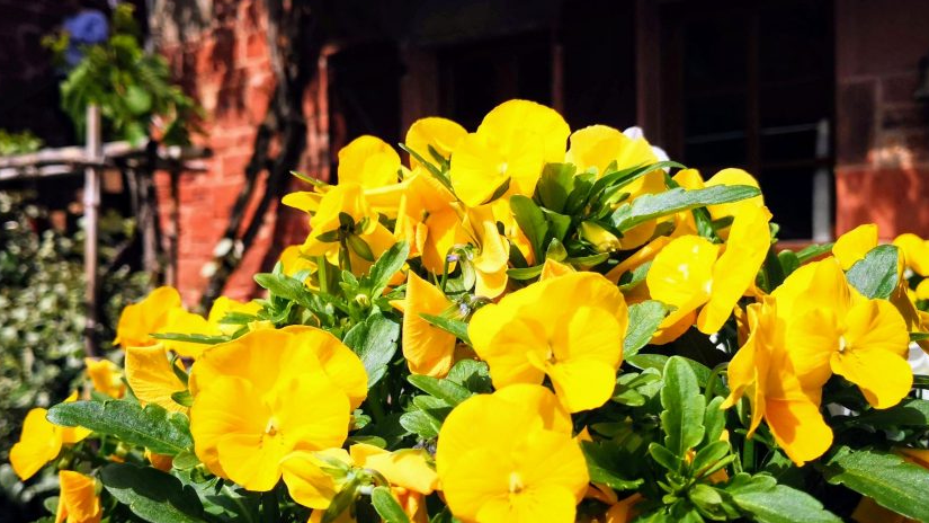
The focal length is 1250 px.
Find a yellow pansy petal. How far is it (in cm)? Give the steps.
Location: (425, 333)
Edges: (416, 274), (431, 375)
Size in pixels = sqrt((431 - 416)^2 + (375 - 274)^2) = 102 px
Real size ≈ 3.5 cm
Depth = focal length * real size / size in pixels = 1250 * 3.5 / 102 = 42.9 cm
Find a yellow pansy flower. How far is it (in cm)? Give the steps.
Location: (273, 400)
Edges: (196, 444), (356, 356)
Size in pixels = sqrt((356 - 196)^2 + (444 - 356)^2) = 183 px
Real size ≈ 5.8 cm
Depth = focal length * real size / size in pixels = 1250 * 5.8 / 183 = 39.6 cm
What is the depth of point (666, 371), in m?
0.407
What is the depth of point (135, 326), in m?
0.543
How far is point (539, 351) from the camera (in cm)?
38.0
